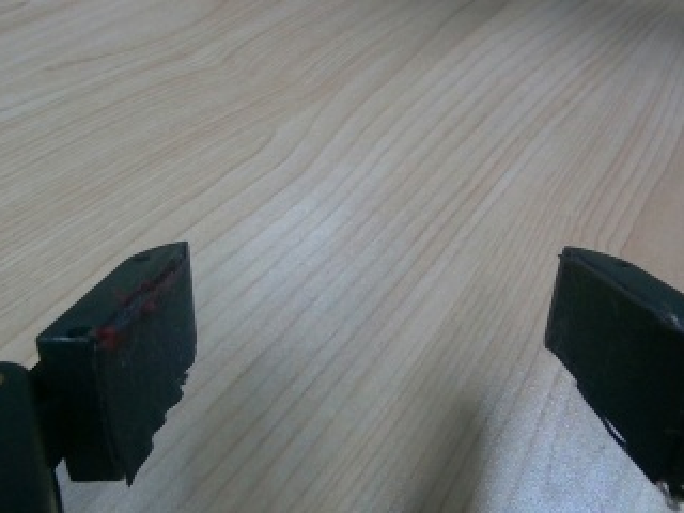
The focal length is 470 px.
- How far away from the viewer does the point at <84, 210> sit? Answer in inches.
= 5.6
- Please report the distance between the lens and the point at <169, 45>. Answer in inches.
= 8.0
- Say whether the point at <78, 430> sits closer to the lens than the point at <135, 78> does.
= yep
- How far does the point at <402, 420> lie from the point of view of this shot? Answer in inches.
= 4.4
